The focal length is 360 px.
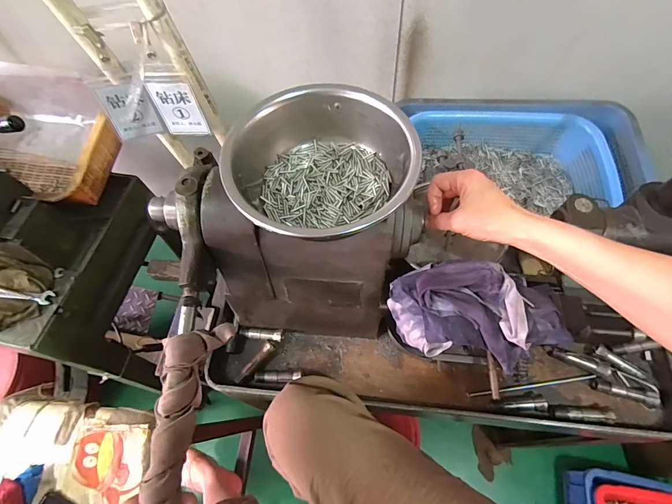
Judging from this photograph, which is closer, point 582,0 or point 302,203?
point 302,203

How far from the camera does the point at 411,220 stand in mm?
390

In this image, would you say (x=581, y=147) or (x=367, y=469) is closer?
(x=367, y=469)

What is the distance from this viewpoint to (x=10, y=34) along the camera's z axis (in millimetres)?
814

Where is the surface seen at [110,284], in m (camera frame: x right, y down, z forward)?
(-0.447, 0.065, 0.721)

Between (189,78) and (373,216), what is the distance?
322 millimetres

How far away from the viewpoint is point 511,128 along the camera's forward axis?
2.201 ft

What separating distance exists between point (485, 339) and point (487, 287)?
0.052m

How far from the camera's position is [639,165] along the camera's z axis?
0.584 metres

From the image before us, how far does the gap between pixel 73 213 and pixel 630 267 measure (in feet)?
2.786

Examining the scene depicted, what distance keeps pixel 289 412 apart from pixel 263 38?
699 millimetres

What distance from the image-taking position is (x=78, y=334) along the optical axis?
0.675 meters

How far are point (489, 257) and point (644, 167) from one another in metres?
0.347

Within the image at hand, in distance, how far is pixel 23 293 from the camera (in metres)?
0.617

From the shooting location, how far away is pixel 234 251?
0.417 metres

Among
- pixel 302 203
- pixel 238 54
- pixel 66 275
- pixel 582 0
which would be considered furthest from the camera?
pixel 238 54

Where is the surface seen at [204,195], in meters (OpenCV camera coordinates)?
(-0.141, -0.061, 0.392)

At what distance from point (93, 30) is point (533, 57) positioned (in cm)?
69.7

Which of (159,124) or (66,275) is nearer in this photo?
(159,124)

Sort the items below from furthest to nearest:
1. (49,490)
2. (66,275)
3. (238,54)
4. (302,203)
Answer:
1. (238,54)
2. (66,275)
3. (49,490)
4. (302,203)

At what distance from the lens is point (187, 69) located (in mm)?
461

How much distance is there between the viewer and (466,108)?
65.8cm

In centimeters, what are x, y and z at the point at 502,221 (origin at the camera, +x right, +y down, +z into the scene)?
(16.1, -3.0, 35.1)
